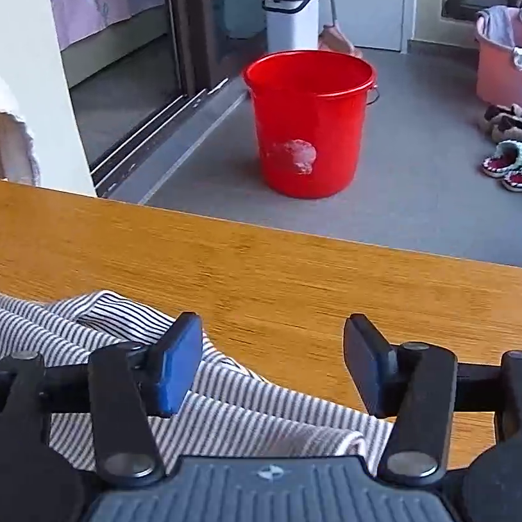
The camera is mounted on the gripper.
Input: Which way must the red bucket at (308, 123) move to reach the pink basin at (510, 83), left or right? Return JSON.
Output: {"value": "right"}
Input: Is the width of the red bucket at (308, 123) larger than 0.4 meters? Return JSON.
Output: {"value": false}
